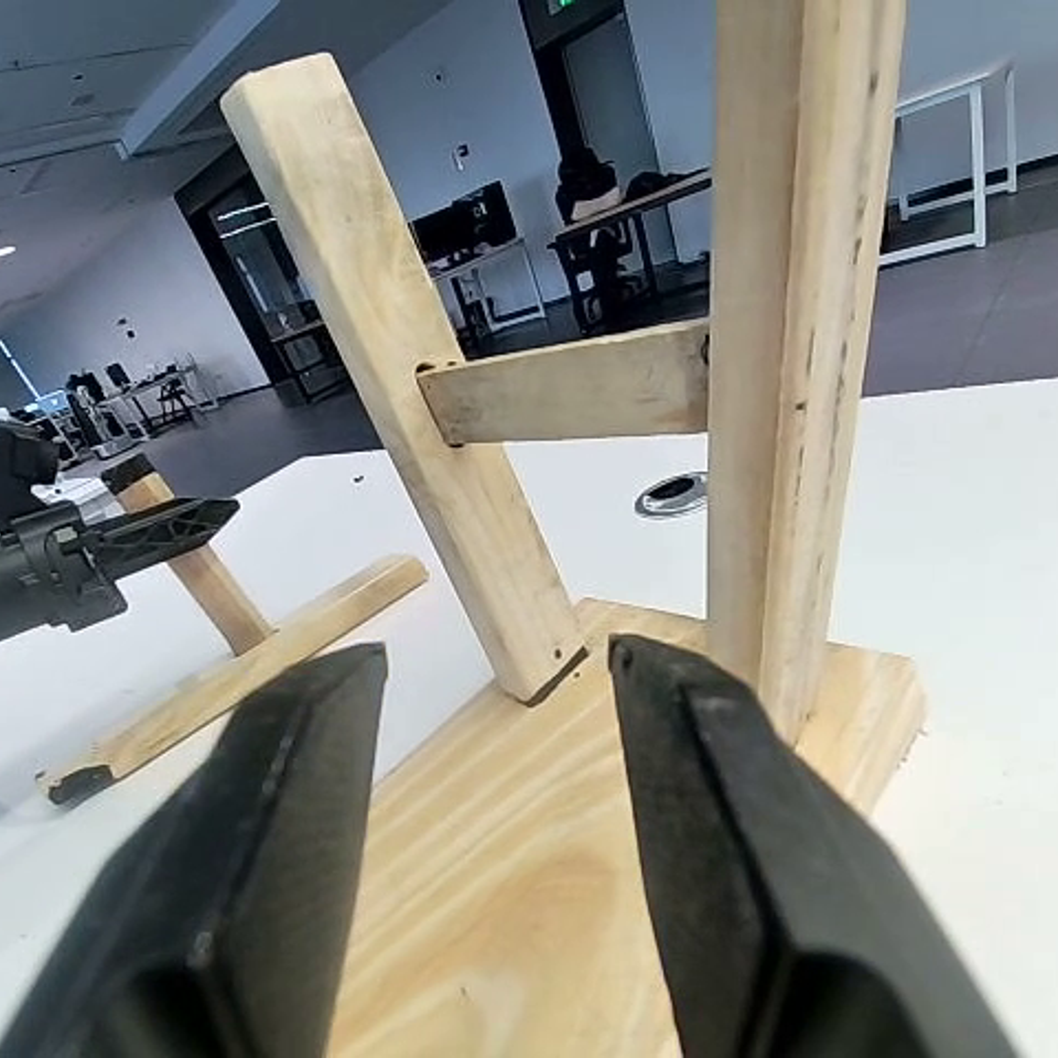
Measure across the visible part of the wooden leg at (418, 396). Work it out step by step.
True size ≈ 21.3 cm
Edge pixels: (272, 69), (548, 685)
Apparent size = sqrt((548 - 272)^2 + (685 - 69)^2) = 675 px
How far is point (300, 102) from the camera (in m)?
0.19
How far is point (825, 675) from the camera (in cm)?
21.5
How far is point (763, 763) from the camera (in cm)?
6.4
